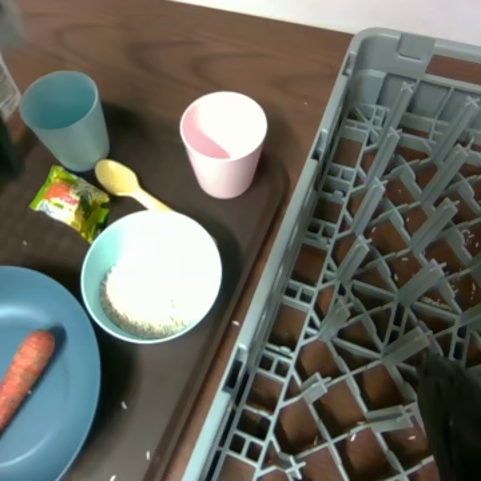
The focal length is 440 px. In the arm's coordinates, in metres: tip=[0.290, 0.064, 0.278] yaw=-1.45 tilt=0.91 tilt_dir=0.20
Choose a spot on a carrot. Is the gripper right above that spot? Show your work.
Carrot: pixel (35, 352)
Going straight down, the gripper lands at: (232, 445)
Offset right in the picture ≈ -0.165 m
Offset up in the picture ≈ 0.070 m
Picture right, in the arm's axes = (cos(yaw), sin(yaw)) = (cos(-1.45), sin(-1.45)) = (0.121, -0.993)
Picture up, in the arm's axes = (-sin(yaw), cos(yaw)) = (0.993, 0.121)
Move = offset right × picture right + offset up × picture up = -0.165 × (0.121, -0.993) + 0.070 × (0.993, 0.121) = (0.050, 0.172) m
Goal = tip + move = (0.290, 0.064) + (0.050, 0.172) = (0.340, 0.236) m
Distance to move = √(0.050² + 0.172²) = 0.179 m
Lined up (within 0.02 m)? 0.179 ≥ 0.02, so no
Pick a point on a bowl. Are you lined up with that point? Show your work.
Bowl: pixel (161, 246)
Going straight down, the gripper lands at: (232, 445)
Offset right in the picture ≈ -0.062 m
Offset up in the picture ≈ 0.169 m
Picture right, in the arm's axes = (cos(yaw), sin(yaw)) = (cos(-1.45), sin(-1.45)) = (0.121, -0.993)
Picture up, in the arm's axes = (-sin(yaw), cos(yaw)) = (0.993, 0.121)
Move = offset right × picture right + offset up × picture up = -0.062 × (0.121, -0.993) + 0.169 × (0.993, 0.121) = (0.160, 0.082) m
Goal = tip + move = (0.290, 0.064) + (0.160, 0.082) = (0.450, 0.146) m
Distance to move = √(0.160² + 0.082²) = 0.180 m
Lined up (within 0.02 m)? 0.180 ≥ 0.02, so no
